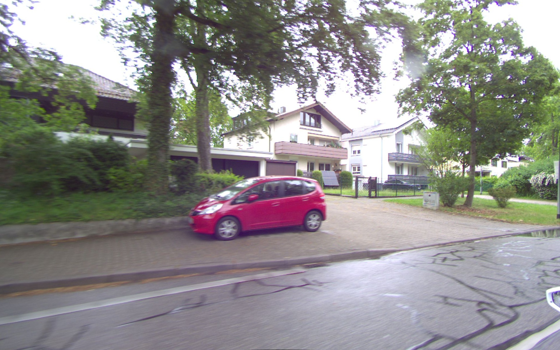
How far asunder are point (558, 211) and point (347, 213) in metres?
12.4

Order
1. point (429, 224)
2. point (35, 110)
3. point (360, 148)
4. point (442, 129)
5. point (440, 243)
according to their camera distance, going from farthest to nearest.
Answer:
point (360, 148) > point (442, 129) > point (35, 110) > point (429, 224) > point (440, 243)

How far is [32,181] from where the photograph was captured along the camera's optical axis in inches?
298

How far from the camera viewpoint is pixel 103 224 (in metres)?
7.40

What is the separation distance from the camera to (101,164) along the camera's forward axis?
9.27 m

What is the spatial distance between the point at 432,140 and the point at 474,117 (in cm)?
455

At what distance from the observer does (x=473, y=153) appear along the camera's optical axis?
15.8 metres

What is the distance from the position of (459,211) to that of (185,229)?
1257cm

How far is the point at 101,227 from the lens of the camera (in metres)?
7.39

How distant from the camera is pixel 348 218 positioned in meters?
10.4

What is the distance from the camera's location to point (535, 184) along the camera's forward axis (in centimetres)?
2631

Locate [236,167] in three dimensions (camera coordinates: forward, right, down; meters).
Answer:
(19.95, -3.14, -0.63)

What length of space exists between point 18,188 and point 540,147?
46.2 metres

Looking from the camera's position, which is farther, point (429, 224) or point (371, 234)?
point (429, 224)

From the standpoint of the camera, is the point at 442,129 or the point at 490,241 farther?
the point at 442,129

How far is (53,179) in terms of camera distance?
295 inches

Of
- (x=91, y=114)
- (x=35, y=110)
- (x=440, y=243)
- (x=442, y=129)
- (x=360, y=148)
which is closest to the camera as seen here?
(x=440, y=243)

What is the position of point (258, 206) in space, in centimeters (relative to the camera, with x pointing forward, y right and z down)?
(733, -61, 71)

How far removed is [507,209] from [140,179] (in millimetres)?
17002

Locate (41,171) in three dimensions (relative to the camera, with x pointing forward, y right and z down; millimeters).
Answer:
(7447, -6245, -152)

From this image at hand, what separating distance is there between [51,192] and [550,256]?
12.2m

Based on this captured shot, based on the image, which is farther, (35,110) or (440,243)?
(35,110)

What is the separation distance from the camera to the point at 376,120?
44176mm
